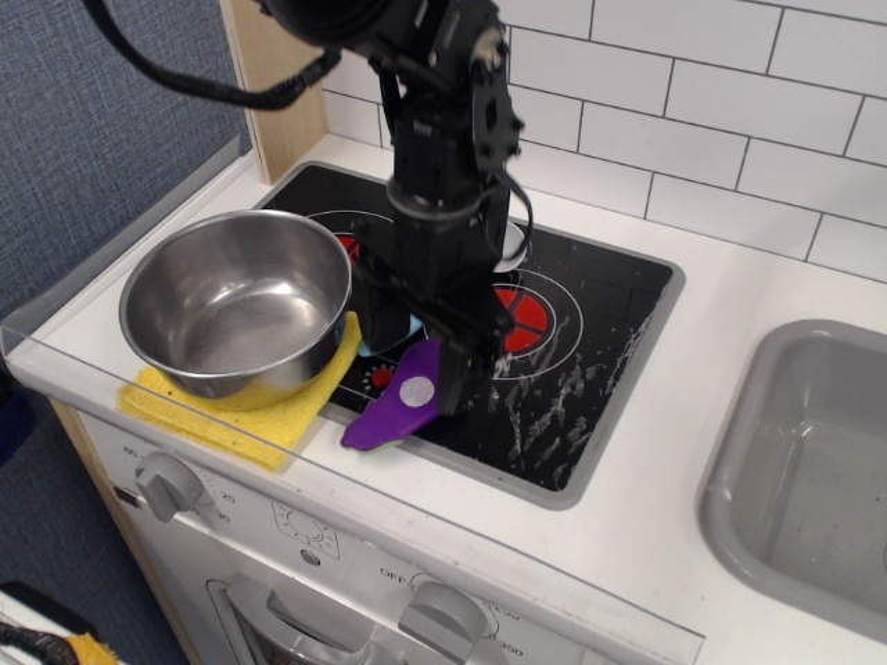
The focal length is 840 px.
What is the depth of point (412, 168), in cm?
34.0
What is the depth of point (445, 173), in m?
0.33
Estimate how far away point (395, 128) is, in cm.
33.5
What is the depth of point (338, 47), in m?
0.25
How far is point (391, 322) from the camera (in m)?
0.43
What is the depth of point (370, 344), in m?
0.43
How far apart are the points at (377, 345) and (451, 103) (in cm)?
14.2
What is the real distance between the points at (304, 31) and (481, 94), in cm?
8.0
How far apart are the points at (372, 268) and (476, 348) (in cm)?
7.1
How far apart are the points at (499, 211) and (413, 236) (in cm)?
4.1
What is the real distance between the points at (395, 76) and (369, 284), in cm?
10.7
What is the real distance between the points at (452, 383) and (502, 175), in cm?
9.6
